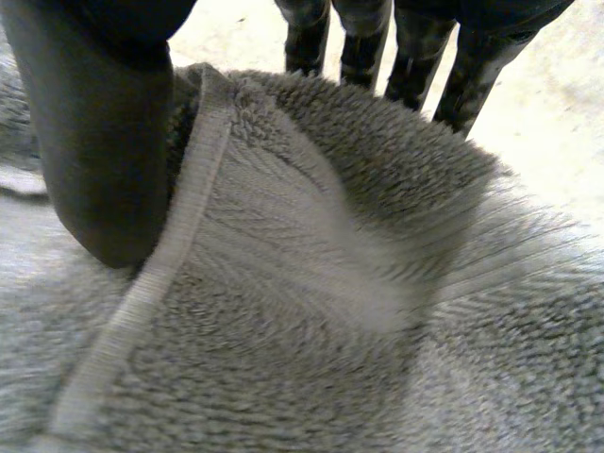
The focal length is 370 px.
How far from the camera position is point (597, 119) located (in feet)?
1.627

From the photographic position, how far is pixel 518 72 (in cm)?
51.8

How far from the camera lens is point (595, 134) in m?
0.501

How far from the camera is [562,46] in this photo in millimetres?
489

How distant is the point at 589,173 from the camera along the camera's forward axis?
517 millimetres

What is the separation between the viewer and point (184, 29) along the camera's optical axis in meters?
0.723

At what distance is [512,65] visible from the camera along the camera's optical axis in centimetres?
51.7

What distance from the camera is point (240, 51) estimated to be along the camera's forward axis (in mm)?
686

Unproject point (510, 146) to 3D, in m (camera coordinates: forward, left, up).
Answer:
(0.548, -0.314, 0.114)

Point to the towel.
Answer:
[312, 283]

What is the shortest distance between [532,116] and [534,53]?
0.084 m

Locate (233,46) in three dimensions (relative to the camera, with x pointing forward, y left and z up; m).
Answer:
(0.689, 0.121, 0.329)
